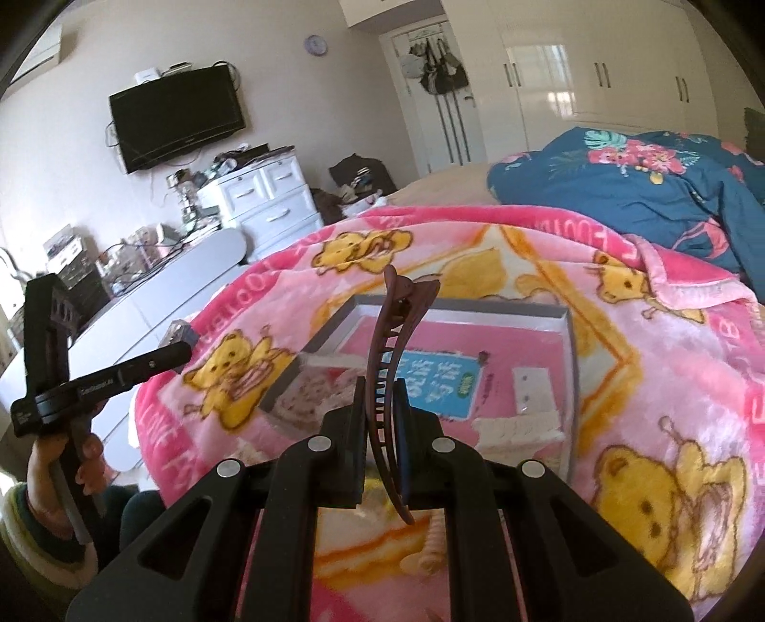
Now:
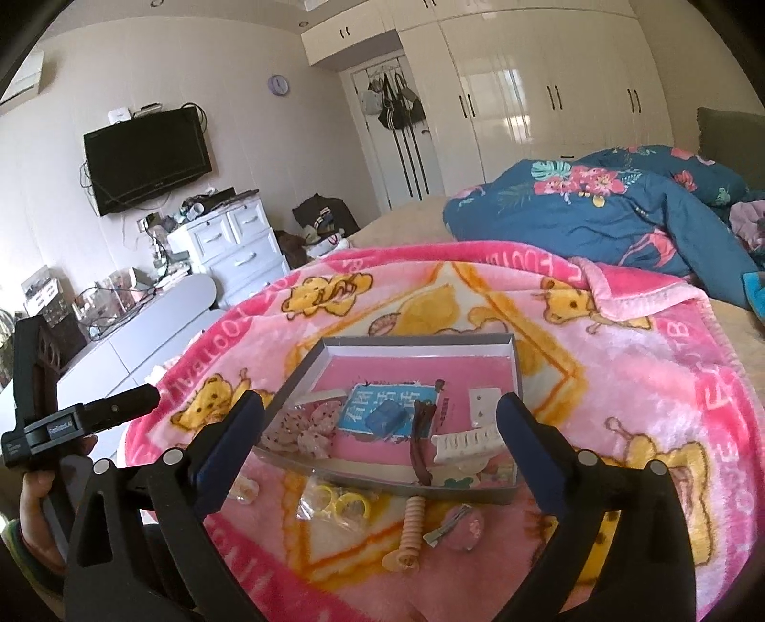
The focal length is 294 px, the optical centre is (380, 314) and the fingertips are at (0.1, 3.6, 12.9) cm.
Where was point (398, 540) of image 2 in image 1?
[422, 541]
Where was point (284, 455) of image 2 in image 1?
[299, 426]
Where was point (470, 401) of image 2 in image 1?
[515, 380]
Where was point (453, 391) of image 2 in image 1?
[497, 366]
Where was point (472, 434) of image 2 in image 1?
[522, 421]
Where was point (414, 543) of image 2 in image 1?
[439, 547]
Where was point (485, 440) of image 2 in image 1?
[537, 430]
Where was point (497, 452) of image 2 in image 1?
[545, 445]
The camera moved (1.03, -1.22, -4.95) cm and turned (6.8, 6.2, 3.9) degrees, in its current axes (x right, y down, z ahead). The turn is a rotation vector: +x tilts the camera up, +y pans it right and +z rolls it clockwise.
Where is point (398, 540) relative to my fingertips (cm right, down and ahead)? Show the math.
Match in image 1: (422, 541)
Lens distortion: too large to triangulate
Depth by eye ≈ 20.9 cm
Right of the camera ≈ 1.7 cm
Down from the camera ≈ 20.6 cm
Offset = (right, down, depth) - fingertips = (1.7, 20.6, 20.9) - (0.1, 3.6, 12.9) = (1.6, 17.0, 8.0) cm
If I closed now, would that point be between the fingertips? no
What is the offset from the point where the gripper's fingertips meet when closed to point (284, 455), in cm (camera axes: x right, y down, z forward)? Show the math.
Match in image 1: (299, 426)
Lens distortion: too large to triangulate
Depth by eye ≈ 29.7 cm
Right of the camera ≈ -11.0 cm
Down from the camera ≈ 16.2 cm
Offset = (right, down, depth) - fingertips = (-11.0, 16.2, 29.7) - (0.1, 3.6, 12.9) = (-11.1, 12.6, 16.8) cm
If I closed now, would that point be between the fingertips? no
